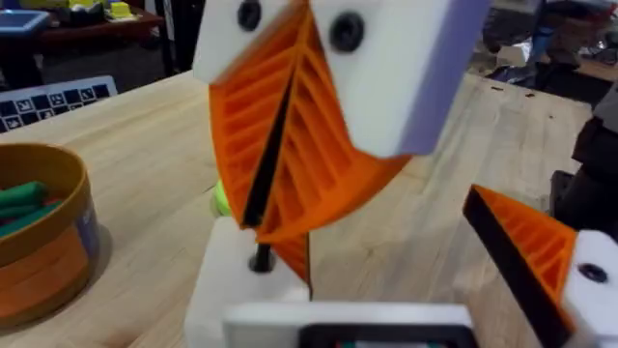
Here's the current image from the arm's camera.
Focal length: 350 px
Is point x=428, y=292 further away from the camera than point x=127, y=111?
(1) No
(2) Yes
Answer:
(1) No
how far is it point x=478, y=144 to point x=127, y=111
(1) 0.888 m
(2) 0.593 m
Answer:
(2) 0.593 m
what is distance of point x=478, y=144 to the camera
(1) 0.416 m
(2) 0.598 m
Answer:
(2) 0.598 m
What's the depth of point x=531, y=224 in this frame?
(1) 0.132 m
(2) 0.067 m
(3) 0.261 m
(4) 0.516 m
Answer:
(1) 0.132 m
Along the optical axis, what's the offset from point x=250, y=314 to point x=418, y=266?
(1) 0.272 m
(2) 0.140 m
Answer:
(1) 0.272 m
